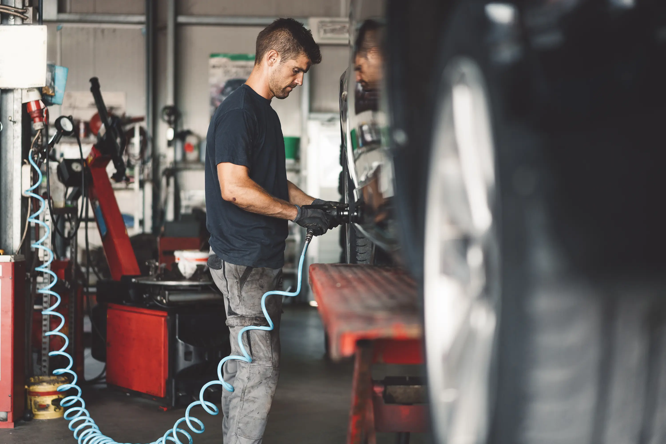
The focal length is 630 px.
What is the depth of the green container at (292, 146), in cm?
796.5
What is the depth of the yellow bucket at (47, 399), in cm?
325.0
